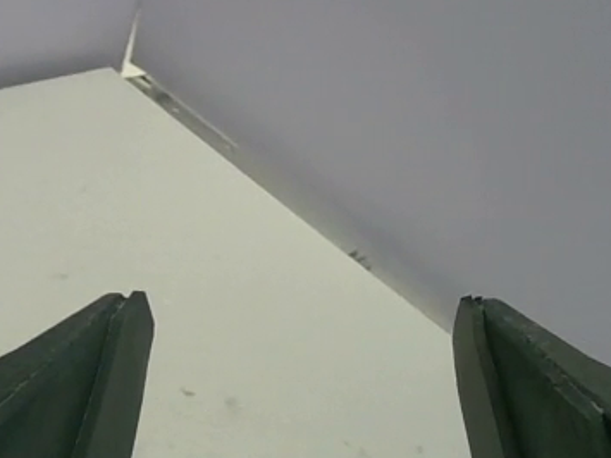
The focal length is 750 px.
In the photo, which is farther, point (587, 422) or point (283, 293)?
point (283, 293)

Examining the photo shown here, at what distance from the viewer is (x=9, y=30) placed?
84.6 cm

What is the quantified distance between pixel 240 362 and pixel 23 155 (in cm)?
33.2

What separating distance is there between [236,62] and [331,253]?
0.880 feet

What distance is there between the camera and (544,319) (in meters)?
0.77

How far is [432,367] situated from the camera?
2.427 feet

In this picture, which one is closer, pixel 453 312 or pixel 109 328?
pixel 109 328

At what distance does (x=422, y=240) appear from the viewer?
826mm

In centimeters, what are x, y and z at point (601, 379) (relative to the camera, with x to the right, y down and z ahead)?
(3.9, 2.0, 9.7)

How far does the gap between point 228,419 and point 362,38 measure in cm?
41.6

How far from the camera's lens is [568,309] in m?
0.74

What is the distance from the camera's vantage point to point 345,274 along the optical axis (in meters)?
0.81

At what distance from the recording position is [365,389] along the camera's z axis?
27.06 inches

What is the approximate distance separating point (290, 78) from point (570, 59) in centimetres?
33.0

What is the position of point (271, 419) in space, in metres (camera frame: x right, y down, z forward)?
(-0.028, 0.158, 0.625)

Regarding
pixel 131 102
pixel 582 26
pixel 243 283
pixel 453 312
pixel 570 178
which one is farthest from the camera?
pixel 131 102

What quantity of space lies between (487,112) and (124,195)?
15.02 inches

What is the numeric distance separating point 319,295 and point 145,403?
0.767 feet

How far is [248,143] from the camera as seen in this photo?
933 millimetres

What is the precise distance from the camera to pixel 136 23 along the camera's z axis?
3.251 feet

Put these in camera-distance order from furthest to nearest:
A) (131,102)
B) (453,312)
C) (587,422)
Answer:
(131,102) > (453,312) > (587,422)

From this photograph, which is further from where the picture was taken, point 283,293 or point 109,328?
point 283,293

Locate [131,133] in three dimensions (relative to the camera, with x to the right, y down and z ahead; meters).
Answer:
(-0.205, -0.113, 0.884)
